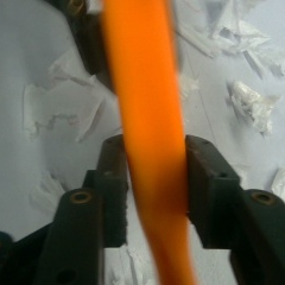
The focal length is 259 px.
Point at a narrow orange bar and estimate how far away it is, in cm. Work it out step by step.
Pixel: (146, 89)
Endpoints: (125, 145), (184, 137)
Size in pixels = √((184 - 125)² + (145 - 137)²) = 60 px
True size ≈ 2.1 cm
Distance from the camera = focal length · true size / size in pixels = 259 · 2.1 / 60 = 9.1 cm
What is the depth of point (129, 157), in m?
0.093
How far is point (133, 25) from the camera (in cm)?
8.1
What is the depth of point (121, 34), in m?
0.082
